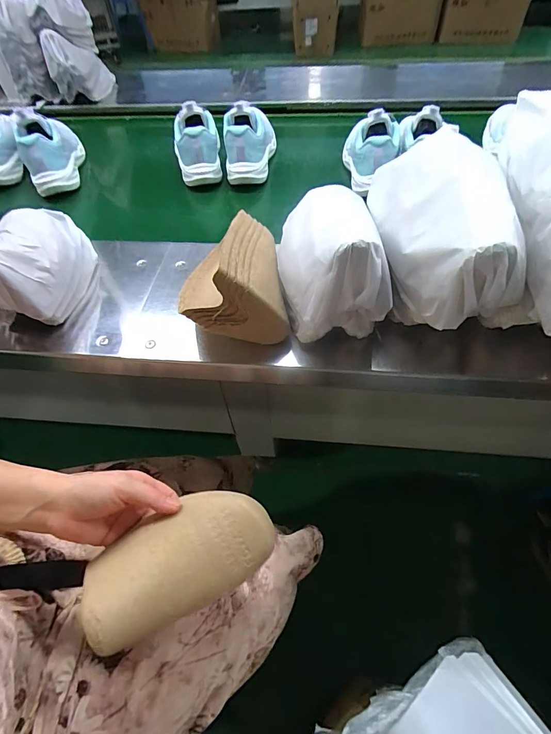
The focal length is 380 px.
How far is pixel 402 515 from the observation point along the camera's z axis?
1.034m

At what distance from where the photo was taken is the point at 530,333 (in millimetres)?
446

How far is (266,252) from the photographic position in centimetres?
45.7

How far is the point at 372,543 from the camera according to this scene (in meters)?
1.022

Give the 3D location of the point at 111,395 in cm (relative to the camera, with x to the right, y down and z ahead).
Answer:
(-37.5, 6.6, 86.6)

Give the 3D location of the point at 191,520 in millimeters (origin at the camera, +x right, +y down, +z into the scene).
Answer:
(-82, 149, 367)

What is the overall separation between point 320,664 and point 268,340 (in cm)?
87.8

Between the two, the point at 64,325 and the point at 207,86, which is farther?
the point at 207,86

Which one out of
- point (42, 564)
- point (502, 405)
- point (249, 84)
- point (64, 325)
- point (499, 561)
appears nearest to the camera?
point (42, 564)

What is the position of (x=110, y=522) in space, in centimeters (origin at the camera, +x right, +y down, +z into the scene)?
(-16.6, 15.6, 38.0)

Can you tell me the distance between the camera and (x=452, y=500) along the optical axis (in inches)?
39.89

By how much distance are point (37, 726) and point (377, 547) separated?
0.844 m

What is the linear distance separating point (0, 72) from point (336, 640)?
1.686 meters

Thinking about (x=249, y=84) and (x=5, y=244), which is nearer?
(x=5, y=244)

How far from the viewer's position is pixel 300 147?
2.754 feet

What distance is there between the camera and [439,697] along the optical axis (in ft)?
1.503

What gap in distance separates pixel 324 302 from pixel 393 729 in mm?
519

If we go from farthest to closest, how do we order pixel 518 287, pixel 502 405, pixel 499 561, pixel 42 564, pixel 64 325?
pixel 499 561 > pixel 502 405 > pixel 64 325 > pixel 42 564 > pixel 518 287

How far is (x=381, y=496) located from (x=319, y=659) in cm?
42.1

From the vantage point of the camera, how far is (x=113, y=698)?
36.9 centimetres

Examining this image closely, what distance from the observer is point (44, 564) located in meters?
0.449

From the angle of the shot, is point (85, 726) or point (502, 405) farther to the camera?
point (502, 405)

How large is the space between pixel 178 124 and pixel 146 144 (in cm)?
24.6
